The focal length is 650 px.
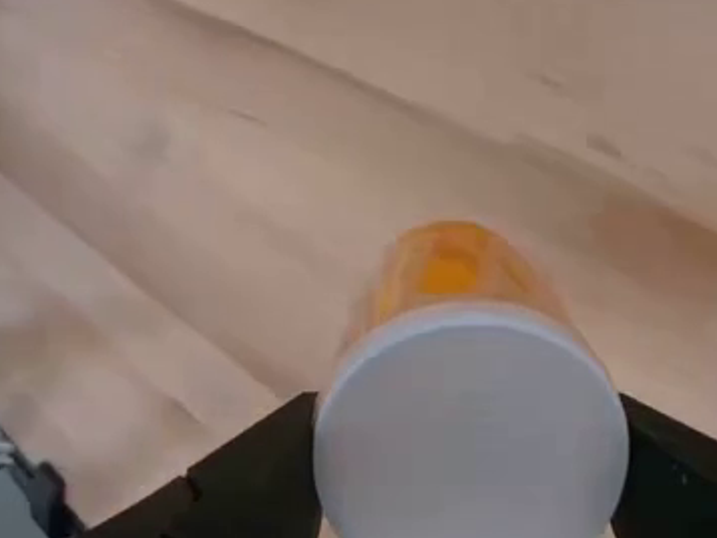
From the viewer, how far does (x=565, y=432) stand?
0.085m

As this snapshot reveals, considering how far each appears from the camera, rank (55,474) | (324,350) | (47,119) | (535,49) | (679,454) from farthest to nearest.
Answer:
(55,474), (47,119), (324,350), (535,49), (679,454)

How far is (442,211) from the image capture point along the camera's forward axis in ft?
0.721

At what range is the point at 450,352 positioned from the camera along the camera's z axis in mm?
84

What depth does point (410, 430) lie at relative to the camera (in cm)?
8.7

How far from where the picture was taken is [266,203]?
275 mm

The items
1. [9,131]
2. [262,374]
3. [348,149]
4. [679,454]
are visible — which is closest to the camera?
[679,454]

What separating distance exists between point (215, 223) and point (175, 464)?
141 millimetres

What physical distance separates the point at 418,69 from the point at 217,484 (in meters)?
0.175

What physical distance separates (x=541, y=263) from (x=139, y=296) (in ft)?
0.740

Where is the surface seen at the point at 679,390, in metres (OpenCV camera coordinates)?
(0.092, 0.035, 0.177)

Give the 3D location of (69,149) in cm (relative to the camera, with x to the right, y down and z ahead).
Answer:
(-15.4, -6.4, 36.7)

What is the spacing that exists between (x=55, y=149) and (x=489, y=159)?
0.887 ft

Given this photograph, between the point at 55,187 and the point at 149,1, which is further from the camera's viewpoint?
the point at 55,187

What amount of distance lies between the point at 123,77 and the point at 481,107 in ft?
0.640

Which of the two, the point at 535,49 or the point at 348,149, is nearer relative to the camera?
the point at 535,49

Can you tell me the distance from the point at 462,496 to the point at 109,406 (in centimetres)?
34.2

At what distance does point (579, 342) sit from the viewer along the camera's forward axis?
8.4 centimetres

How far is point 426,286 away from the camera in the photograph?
0.339 feet

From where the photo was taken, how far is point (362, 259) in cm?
24.6

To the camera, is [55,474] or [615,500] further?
[55,474]

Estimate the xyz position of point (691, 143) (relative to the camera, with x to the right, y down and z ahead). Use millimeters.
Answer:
(88, -33, 167)

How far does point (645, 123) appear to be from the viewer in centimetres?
17.4
